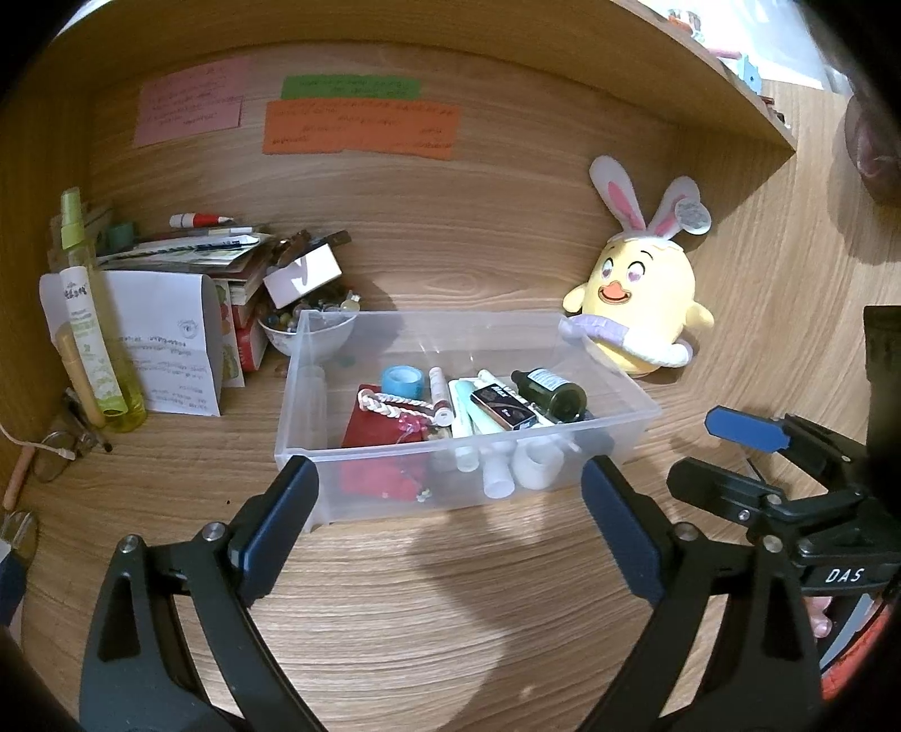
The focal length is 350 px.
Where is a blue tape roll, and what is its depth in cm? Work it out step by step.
Position in the image: (403, 380)
Endpoints: (380, 376), (425, 385)
Size in the image = √((425 − 380)² + (385 − 376)²) = 46 px
Physical size ≈ 4.0 cm
Distance from the camera = focal length × physical size ÷ size in the image = 350 × 4.0 ÷ 46 = 30.4 cm
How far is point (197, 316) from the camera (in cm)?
20.6
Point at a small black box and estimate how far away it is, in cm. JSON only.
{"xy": [502, 409], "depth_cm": 25.6}
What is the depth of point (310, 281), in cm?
29.8
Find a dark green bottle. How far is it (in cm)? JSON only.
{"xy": [549, 389], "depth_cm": 27.2}
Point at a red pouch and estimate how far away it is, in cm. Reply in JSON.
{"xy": [389, 423], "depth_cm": 25.4}
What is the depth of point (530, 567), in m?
0.189
